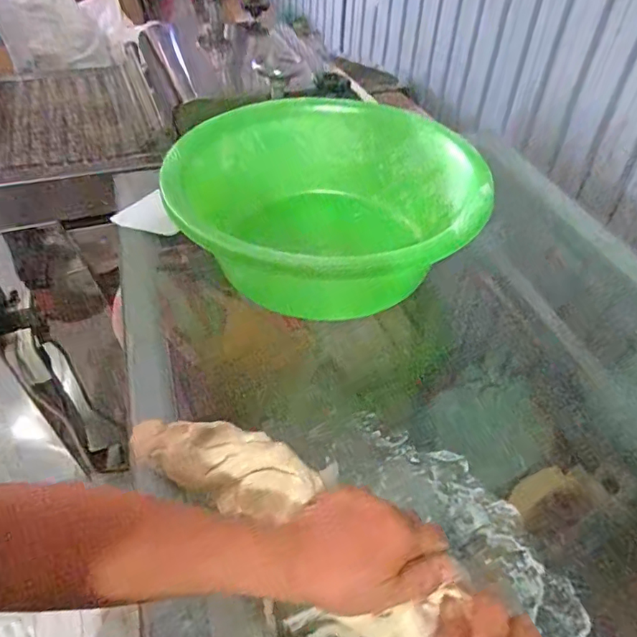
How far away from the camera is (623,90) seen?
3.136 feet

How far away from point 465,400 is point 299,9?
215.1 cm

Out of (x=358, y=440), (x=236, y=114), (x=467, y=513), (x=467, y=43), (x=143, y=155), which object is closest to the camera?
(x=467, y=513)

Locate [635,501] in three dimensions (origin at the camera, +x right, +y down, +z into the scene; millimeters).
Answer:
(555, 321, 915)

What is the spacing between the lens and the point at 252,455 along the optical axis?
434mm

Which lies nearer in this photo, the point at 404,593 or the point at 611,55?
the point at 404,593

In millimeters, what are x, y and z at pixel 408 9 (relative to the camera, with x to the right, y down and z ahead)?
(287, -984, 1664)

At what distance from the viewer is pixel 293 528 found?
36.6 centimetres

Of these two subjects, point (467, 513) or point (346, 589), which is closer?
point (346, 589)

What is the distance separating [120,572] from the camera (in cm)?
31.8

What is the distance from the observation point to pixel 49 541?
29.8 centimetres

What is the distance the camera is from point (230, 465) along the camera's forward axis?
0.430m

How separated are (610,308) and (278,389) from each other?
71.7 cm

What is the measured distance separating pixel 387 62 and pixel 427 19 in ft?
0.914

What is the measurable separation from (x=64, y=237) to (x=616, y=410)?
1061 mm

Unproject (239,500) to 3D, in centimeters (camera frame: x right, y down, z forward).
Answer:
(-6.2, 14.3, 41.0)

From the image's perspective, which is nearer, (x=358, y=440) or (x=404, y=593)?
(x=404, y=593)

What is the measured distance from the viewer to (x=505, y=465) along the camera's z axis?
1.058 m

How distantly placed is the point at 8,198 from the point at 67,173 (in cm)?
10.0

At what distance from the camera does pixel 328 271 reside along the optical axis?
52.1 centimetres

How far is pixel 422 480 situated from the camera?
1.575 feet

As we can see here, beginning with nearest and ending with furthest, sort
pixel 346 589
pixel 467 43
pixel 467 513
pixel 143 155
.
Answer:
pixel 346 589 < pixel 467 513 < pixel 143 155 < pixel 467 43

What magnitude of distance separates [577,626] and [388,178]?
0.602 m
